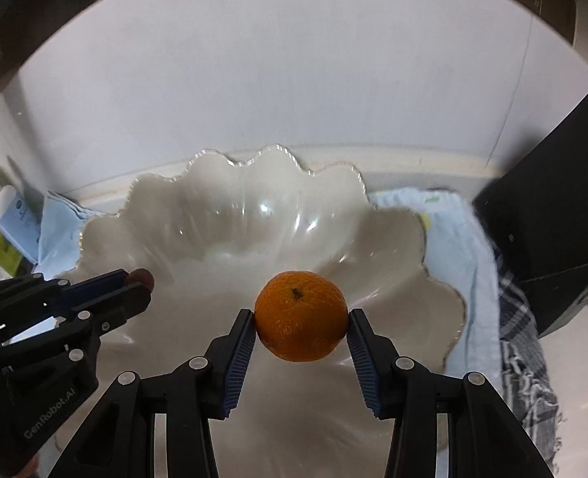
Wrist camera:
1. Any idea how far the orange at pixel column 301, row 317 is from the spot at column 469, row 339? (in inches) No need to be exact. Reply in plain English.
That's roughly 6 inches.
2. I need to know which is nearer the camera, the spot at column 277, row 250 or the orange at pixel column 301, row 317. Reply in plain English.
It's the orange at pixel column 301, row 317.
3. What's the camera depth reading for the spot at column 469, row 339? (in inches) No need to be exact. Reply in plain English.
Close to 6 inches.
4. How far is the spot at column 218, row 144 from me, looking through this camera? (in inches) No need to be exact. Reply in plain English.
8 inches.
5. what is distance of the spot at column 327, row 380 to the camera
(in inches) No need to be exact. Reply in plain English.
6 inches or so.
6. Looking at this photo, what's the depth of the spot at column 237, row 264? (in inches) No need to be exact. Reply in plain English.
Estimated at 8 inches.
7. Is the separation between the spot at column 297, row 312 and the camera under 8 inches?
yes
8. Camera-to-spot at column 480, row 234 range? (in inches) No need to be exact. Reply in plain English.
It's roughly 7 inches from the lens.
